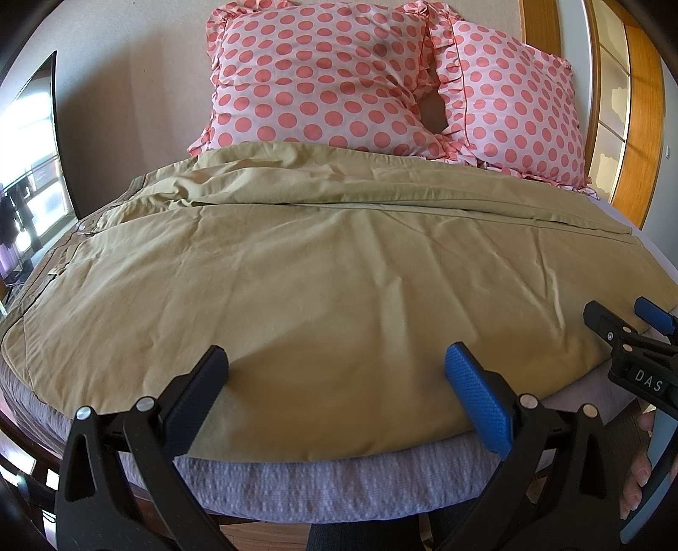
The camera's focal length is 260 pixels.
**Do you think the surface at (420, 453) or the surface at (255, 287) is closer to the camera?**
surface at (420, 453)

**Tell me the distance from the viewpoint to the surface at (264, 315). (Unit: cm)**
13.9

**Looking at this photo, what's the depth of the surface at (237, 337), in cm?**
12.6

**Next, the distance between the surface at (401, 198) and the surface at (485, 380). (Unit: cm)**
19.6

